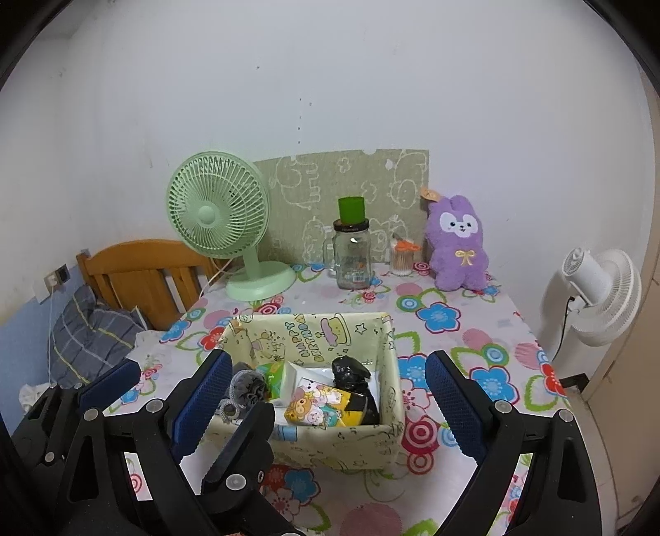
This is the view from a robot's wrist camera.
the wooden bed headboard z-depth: 30 in
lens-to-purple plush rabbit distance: 18 in
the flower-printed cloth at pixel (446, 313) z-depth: 17 in
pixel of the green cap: (352, 211)
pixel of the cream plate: no cream plate in this image
